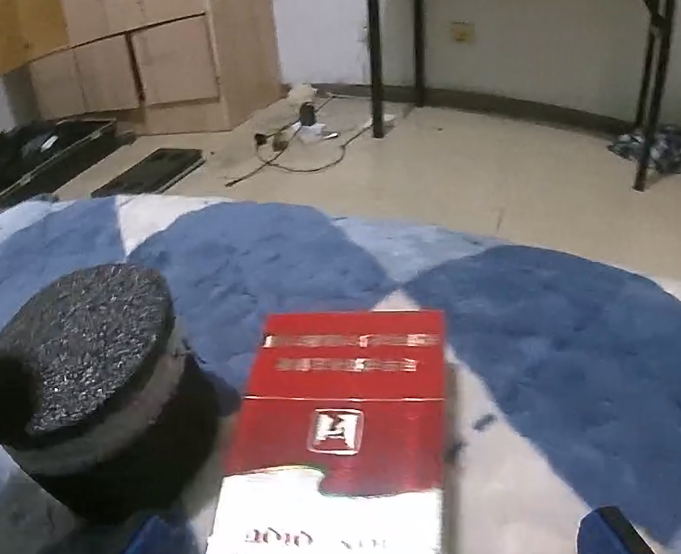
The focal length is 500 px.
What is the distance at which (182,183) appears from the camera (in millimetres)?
1487

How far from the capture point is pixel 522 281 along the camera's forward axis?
0.599ft

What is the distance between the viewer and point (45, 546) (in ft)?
0.426

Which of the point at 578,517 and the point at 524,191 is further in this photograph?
the point at 524,191

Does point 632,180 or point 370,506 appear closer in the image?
point 370,506

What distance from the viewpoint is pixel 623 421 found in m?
0.127

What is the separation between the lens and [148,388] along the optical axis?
12.7 cm

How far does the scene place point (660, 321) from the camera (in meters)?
0.155

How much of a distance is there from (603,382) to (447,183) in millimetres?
1256

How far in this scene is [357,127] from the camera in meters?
1.689

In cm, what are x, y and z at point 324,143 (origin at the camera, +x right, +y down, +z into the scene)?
(-5.5, -43.5, 160.0)

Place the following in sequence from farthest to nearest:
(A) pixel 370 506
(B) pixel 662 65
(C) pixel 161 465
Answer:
(B) pixel 662 65, (C) pixel 161 465, (A) pixel 370 506

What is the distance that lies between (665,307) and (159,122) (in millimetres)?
2006

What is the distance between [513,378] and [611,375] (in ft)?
0.108

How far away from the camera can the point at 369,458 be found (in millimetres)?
113

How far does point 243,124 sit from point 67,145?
680 millimetres

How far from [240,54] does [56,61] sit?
867mm

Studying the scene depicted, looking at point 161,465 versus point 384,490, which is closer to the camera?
point 384,490

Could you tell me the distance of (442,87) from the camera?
5.968 feet

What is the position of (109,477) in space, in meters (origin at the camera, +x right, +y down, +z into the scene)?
(-0.066, 0.053, 0.122)

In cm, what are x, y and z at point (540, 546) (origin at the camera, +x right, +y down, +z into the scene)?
(5.0, 6.5, 10.5)

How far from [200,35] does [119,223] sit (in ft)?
5.175

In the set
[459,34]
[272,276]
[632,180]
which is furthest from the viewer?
[459,34]
